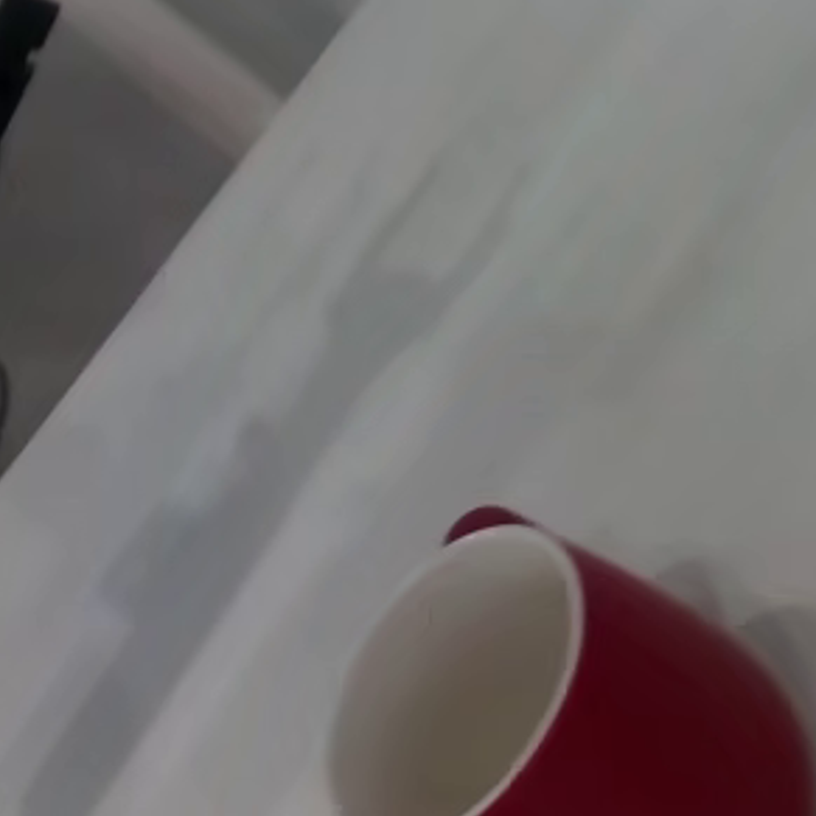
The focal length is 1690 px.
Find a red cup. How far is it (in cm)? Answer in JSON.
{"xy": [570, 736], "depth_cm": 33.2}
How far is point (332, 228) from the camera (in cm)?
74.1
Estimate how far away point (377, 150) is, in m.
0.76
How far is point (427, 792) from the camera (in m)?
0.38
